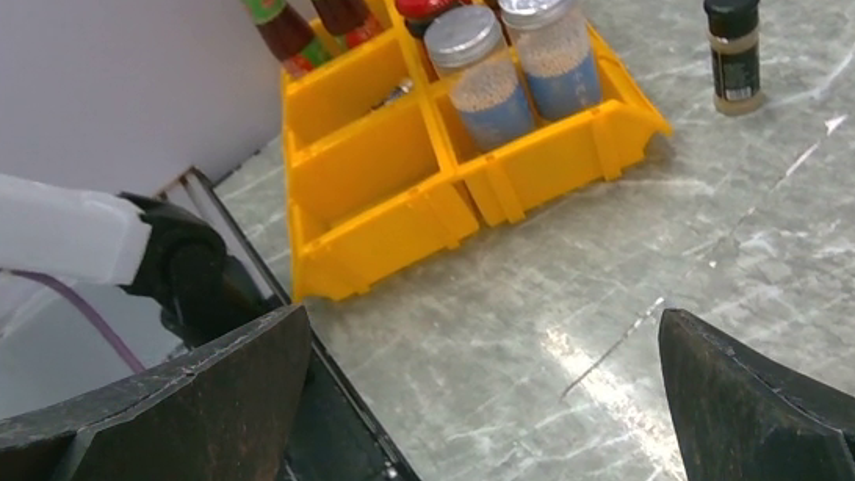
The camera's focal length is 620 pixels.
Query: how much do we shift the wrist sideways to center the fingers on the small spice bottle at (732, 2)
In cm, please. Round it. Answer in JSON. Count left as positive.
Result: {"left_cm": -17}
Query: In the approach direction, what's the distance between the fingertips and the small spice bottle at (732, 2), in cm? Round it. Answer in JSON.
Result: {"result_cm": 35}
